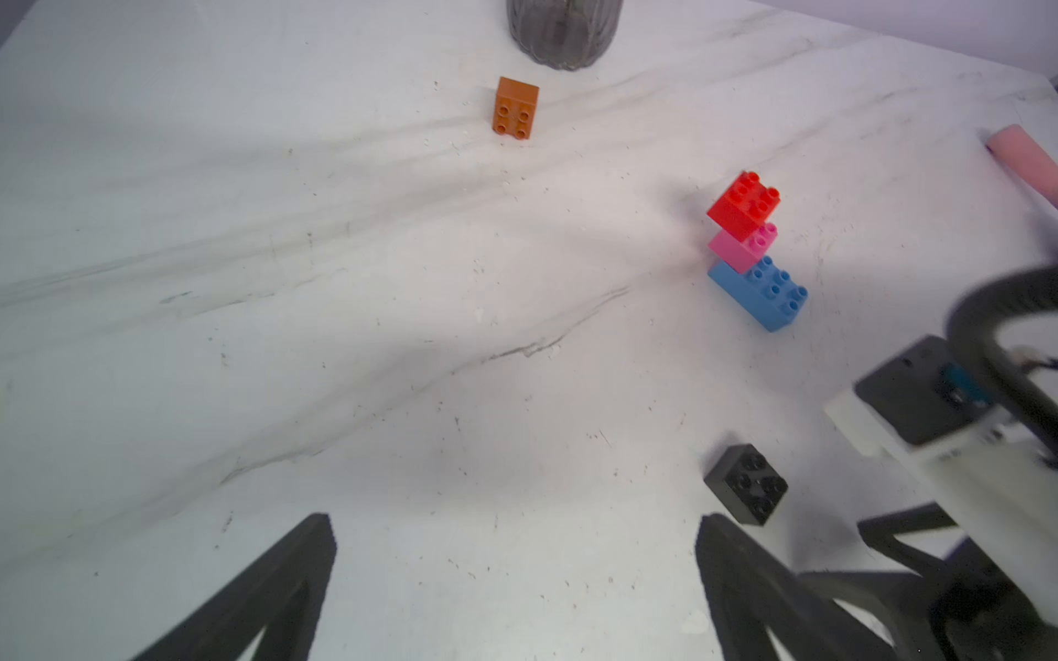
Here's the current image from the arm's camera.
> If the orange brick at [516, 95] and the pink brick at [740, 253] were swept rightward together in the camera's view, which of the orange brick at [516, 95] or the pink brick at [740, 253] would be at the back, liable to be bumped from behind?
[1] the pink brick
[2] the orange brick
[2] the orange brick
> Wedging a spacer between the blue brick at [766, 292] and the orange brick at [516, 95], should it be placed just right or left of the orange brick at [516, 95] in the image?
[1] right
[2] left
[1] right
